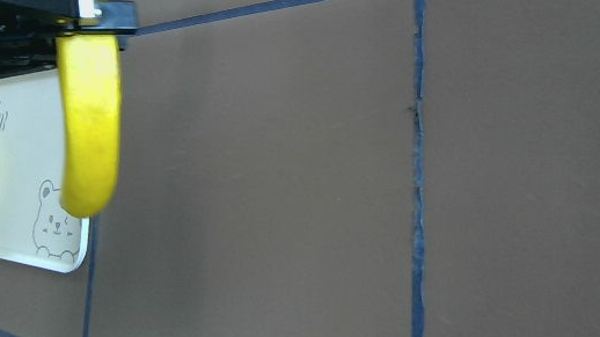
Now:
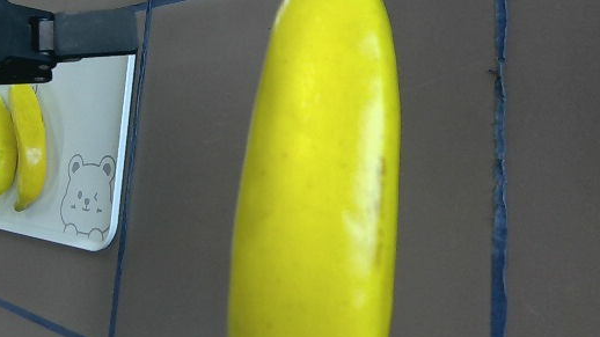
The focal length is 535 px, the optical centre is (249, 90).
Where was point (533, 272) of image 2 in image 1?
[447, 287]
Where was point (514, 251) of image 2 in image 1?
[432, 268]
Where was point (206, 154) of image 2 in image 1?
[167, 180]
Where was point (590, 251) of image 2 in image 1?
[492, 268]
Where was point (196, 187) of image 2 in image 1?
[158, 211]
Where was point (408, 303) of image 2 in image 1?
[345, 316]
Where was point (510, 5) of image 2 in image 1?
[426, 49]
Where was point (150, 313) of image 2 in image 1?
[118, 330]
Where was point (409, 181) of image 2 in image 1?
[344, 206]
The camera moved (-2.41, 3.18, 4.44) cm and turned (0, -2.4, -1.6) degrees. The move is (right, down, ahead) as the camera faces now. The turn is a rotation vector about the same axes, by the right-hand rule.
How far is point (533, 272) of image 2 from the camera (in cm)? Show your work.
Same point in image 1: (447, 287)
Lens distortion: small
With the camera's turn undone = (447, 287) rotated by (0, 2.4, 1.6) degrees = (467, 296)
Disparity in x = 467 - 533 = -66 px
Pixels from centre = 467 - 249 = 218 px
Depth = (focal length · move right - pixels from centre · move ahead) / disparity = (535 · (-2.41) - 218 · 4.44) / (-66) = (-1289.35 - 967.92) / (-66) = -2257.27 / (-66) = 34.2 cm
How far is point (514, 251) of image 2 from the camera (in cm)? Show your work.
Same point in image 1: (432, 268)
Lens distortion: small
With the camera's turn undone = (432, 268) rotated by (0, 2.4, 1.6) degrees = (452, 276)
Disparity in x = 452 - 514 = -62 px
Pixels from centre = 452 - 249 = 203 px
Depth = (focal length · move right - pixels from centre · move ahead) / disparity = (535 · (-2.41) - 203 · 4.44) / (-62) = (-1289.35 - 901.32) / (-62) = -2190.67 / (-62) = 35.3 cm
